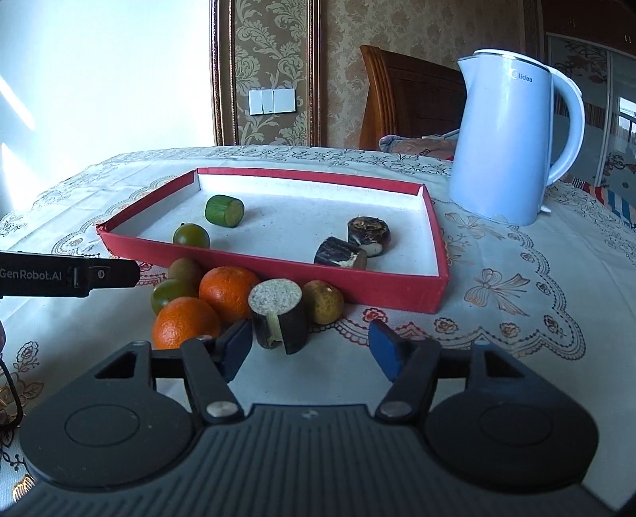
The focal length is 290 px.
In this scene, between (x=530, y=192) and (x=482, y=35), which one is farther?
(x=482, y=35)

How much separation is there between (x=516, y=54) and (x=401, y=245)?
12.00 inches

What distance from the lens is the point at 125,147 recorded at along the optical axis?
85.5 centimetres

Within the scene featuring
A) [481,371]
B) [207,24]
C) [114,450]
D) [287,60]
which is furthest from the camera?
[287,60]

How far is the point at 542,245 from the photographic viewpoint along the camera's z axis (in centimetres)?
28.1

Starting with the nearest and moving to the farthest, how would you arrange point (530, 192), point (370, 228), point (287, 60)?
1. point (370, 228)
2. point (530, 192)
3. point (287, 60)

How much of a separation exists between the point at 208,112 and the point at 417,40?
112.7 centimetres

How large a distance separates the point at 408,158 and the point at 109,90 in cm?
96.1

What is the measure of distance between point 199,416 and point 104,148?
3.613 feet

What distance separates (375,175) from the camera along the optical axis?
47.1 cm

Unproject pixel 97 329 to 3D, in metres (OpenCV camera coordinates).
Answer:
(-0.163, 0.061, 0.181)

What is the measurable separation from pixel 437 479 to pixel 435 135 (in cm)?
154.4

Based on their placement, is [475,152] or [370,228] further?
[475,152]

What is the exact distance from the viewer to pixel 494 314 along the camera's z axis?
7.66 inches

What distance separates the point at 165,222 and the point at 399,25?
144.0cm

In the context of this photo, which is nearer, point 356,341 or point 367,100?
point 356,341

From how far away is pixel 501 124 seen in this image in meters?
0.30

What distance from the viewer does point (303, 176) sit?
0.37 m

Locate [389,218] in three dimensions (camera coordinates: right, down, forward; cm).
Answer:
(9.1, -3.7, 32.6)

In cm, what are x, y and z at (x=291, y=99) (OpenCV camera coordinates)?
(-6.3, -55.8, 99.0)

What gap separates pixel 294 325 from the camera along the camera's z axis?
168mm

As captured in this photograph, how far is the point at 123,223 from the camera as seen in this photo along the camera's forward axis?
28.6 centimetres

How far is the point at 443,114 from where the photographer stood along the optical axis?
131.2 cm
